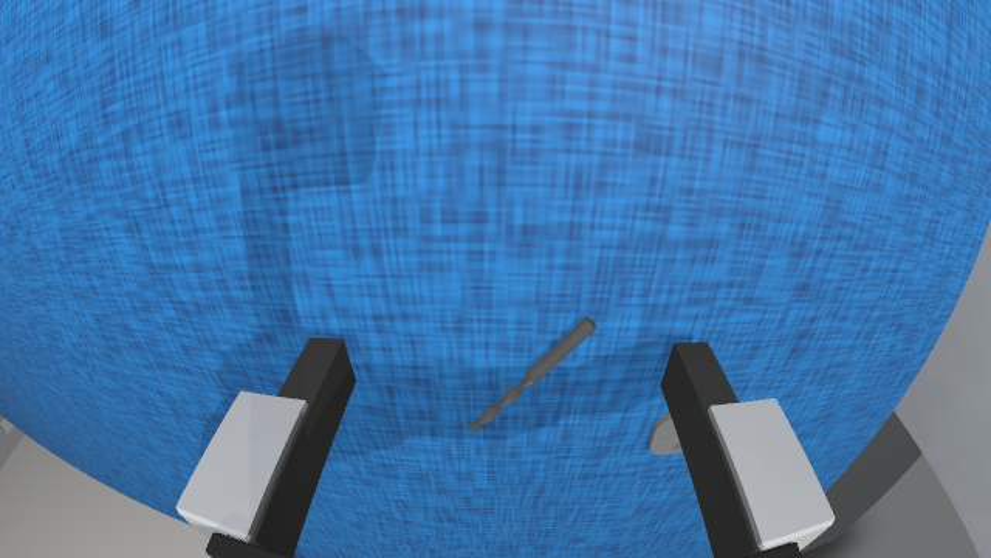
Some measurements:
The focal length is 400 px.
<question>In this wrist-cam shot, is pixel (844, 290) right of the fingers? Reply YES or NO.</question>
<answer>YES.</answer>
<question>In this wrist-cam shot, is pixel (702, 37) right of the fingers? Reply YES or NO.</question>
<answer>YES.</answer>
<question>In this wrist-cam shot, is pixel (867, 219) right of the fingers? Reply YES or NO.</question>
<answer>YES.</answer>
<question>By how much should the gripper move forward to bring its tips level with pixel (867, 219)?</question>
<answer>0.7 cm ahead.</answer>
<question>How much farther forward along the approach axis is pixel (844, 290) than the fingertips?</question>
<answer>Still 0.6 cm.</answer>
